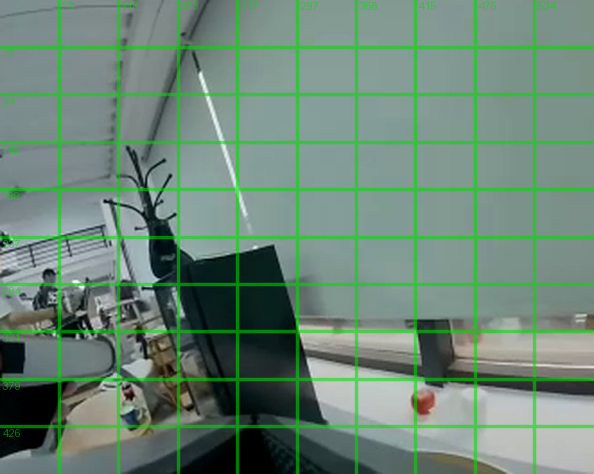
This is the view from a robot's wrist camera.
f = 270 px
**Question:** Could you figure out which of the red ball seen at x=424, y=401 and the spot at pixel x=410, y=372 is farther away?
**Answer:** The spot at pixel x=410, y=372.

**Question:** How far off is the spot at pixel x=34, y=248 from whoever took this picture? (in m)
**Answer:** ~4.765 metres.

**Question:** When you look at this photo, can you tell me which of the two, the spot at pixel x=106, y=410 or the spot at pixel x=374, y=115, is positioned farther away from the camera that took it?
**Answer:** The spot at pixel x=106, y=410.

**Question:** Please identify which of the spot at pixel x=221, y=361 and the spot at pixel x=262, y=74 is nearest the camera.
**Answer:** The spot at pixel x=221, y=361.

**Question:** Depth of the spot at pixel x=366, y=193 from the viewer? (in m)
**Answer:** ~0.923 metres.

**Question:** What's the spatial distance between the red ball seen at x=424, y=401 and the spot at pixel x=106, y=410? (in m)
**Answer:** ~1.558 metres.

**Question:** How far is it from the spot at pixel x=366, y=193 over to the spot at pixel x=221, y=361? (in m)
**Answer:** ~0.731 metres.

